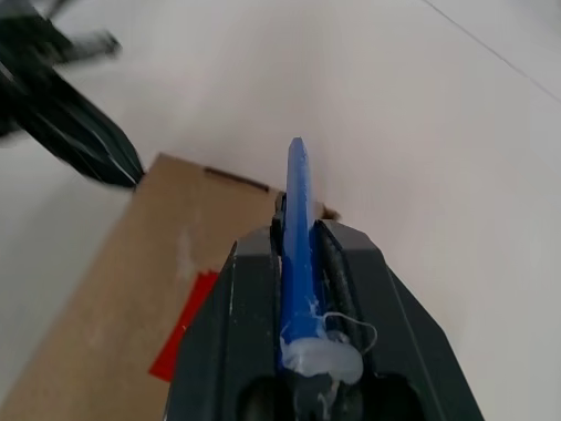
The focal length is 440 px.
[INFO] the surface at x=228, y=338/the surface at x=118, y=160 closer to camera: the surface at x=228, y=338
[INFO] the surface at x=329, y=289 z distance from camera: 2.9 in
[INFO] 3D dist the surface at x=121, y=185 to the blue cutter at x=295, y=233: 4.9 in
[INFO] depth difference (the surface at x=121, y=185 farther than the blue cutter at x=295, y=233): 4.0 in
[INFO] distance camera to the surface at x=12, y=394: 6.4 in
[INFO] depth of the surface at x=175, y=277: 7.3 in
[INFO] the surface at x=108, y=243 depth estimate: 7.8 in
